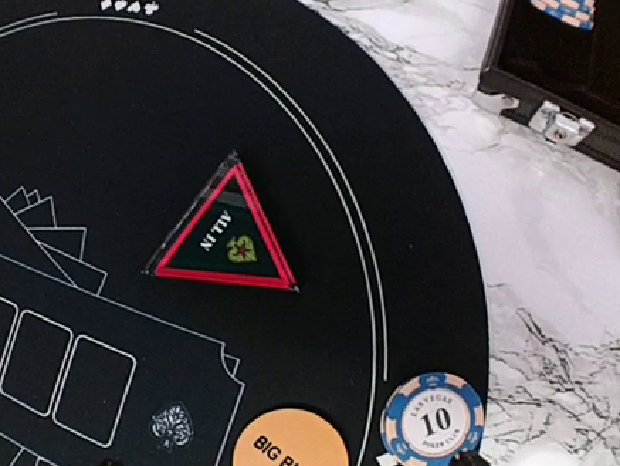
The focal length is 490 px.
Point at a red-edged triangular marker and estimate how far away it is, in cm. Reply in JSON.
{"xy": [222, 242], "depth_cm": 21.4}
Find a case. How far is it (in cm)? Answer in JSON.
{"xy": [595, 90], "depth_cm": 18.2}
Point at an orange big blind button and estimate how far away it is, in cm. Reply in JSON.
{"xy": [291, 463], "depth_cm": 19.1}
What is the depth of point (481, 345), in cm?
19.9
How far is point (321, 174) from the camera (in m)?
0.223
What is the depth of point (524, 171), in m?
0.217
